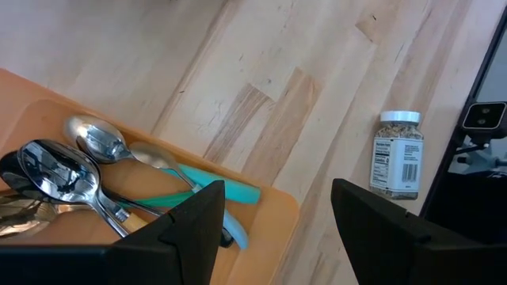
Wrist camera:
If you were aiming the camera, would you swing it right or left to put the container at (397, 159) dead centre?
Right.

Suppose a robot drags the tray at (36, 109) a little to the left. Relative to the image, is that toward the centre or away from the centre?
Away from the centre.

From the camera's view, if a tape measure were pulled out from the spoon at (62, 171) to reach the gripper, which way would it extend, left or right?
Right.

